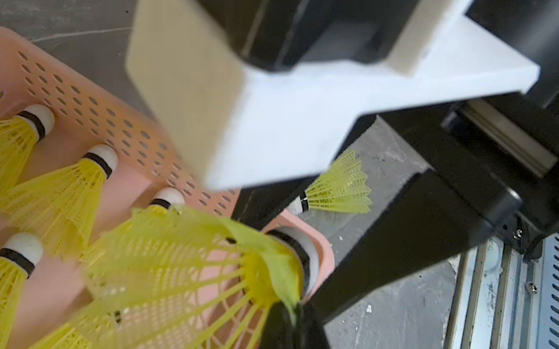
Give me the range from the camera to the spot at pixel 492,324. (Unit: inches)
16.9 inches
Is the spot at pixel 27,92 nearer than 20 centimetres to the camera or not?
No
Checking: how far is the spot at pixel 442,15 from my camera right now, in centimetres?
5.7 centimetres
